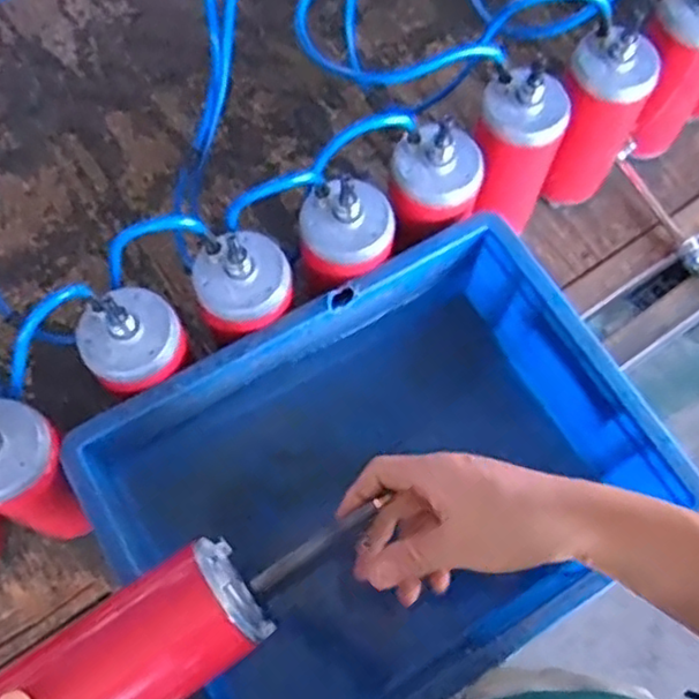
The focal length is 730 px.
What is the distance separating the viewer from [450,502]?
46.2 centimetres

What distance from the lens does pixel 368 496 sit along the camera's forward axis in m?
0.497

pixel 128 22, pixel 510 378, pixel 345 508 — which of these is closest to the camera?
pixel 345 508

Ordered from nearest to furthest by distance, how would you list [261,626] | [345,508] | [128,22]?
[261,626] < [345,508] < [128,22]

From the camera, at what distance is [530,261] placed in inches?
23.68

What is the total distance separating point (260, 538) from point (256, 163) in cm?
41.1

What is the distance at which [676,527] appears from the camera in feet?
1.383

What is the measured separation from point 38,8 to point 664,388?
4.140ft

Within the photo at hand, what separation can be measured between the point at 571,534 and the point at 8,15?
0.852 meters

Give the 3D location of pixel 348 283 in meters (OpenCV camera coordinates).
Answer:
(-0.001, -0.052, 0.594)

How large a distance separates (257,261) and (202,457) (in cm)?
18.9

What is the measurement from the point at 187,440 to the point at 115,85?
0.453 metres

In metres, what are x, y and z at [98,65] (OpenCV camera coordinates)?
(-0.290, -0.326, 0.857)

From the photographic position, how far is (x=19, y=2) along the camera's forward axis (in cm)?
88.2

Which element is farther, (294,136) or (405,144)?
(294,136)

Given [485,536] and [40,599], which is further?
[40,599]

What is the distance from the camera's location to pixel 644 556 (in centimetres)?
42.8

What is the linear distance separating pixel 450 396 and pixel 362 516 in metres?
0.227

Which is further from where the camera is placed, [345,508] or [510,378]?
[510,378]

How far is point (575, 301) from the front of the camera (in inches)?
31.78

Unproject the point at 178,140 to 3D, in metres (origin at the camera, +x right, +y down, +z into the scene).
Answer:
(-0.188, -0.227, 0.810)

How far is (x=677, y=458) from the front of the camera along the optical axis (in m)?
0.542

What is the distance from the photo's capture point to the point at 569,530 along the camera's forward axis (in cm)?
44.4
